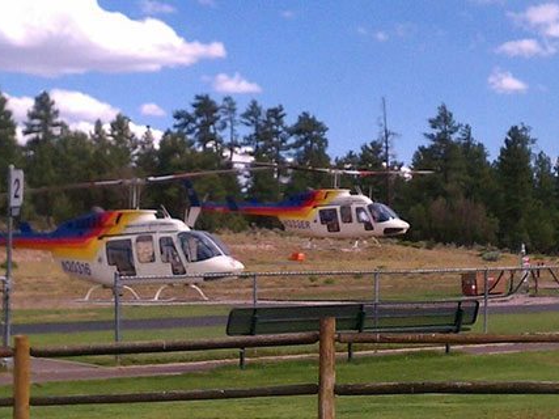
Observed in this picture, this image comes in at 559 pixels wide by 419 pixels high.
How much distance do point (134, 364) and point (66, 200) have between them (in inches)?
1887

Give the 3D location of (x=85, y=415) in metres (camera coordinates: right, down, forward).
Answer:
(-2.07, 2.20, 13.16)

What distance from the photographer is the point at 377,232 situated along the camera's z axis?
5531cm

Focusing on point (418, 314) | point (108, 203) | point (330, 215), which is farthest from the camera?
point (108, 203)

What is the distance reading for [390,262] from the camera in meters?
61.4

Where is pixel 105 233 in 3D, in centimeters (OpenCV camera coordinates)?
(-494, 69, 3501)

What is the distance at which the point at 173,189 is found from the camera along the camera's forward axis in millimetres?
75382

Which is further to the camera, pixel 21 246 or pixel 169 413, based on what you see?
pixel 21 246

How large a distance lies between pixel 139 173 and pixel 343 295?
123 ft

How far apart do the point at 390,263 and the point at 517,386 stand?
50188 mm

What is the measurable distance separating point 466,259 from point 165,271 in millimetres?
32304

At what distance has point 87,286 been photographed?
145ft

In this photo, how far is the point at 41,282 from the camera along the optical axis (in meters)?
46.5

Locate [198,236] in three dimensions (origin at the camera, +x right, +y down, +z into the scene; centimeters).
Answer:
(-225, 75, 3428)

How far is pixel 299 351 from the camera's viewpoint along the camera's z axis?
20.8 meters

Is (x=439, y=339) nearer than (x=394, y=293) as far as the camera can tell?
Yes

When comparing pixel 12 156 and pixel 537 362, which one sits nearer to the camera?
pixel 537 362

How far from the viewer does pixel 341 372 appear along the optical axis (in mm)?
17765

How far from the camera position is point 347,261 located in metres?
62.7

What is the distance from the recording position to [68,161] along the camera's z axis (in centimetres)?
7370

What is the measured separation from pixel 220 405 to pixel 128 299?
835 inches

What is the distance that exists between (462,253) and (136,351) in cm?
6066

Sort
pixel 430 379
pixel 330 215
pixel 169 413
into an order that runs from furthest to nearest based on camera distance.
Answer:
1. pixel 330 215
2. pixel 430 379
3. pixel 169 413
